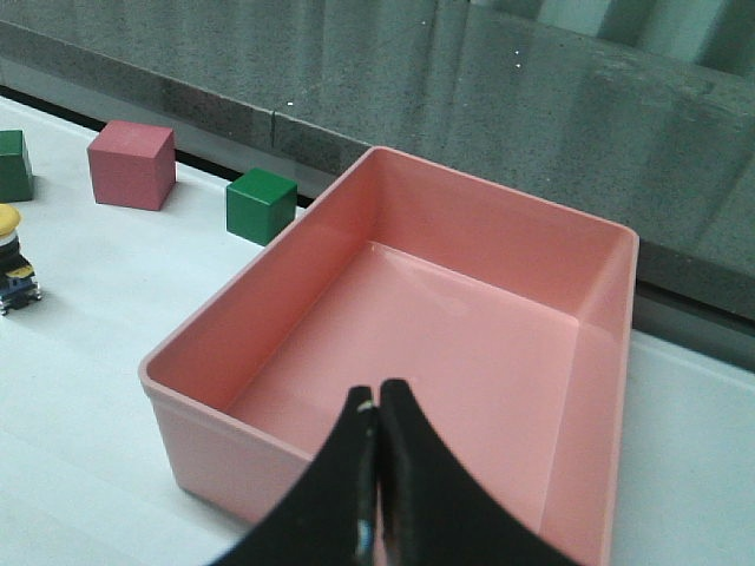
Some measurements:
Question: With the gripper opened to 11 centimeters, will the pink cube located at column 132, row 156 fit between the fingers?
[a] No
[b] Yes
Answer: b

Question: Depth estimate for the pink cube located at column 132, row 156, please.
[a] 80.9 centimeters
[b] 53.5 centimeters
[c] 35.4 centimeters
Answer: b

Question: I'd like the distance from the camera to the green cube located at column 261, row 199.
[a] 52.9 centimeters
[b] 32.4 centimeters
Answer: a

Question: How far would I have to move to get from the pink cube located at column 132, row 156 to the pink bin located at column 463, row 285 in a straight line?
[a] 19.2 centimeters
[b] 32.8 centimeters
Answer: b

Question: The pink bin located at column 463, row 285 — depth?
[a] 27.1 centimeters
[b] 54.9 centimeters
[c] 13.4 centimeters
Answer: b

